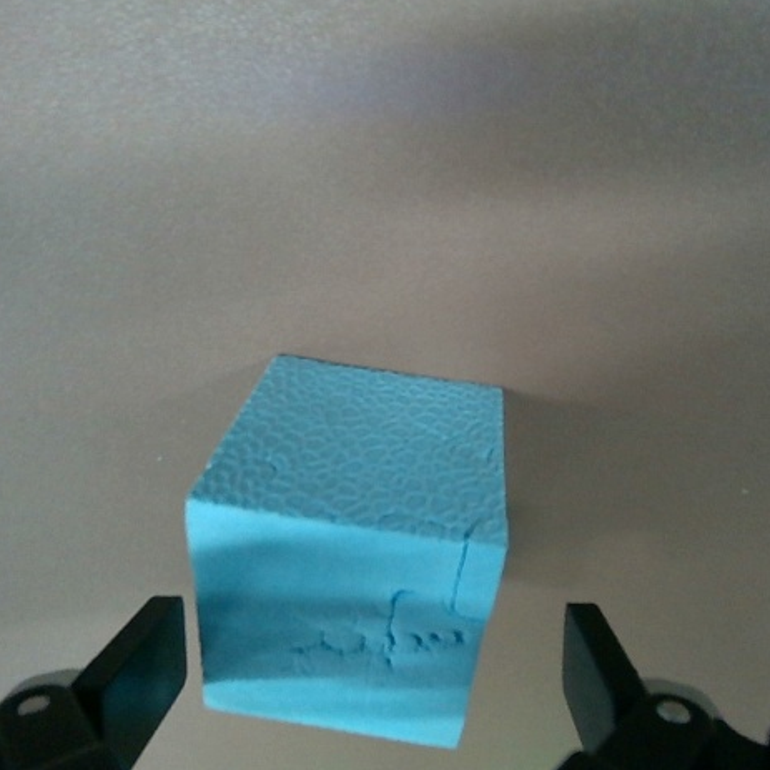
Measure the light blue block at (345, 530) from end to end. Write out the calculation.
Actual size ≈ 8.2 cm
Edge pixels: (315, 723), (371, 370)
Size in the image = √((371 − 315)² + (723 − 370)²) = 357 px
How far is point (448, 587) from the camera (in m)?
0.121
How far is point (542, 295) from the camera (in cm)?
15.2
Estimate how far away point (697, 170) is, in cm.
13.6
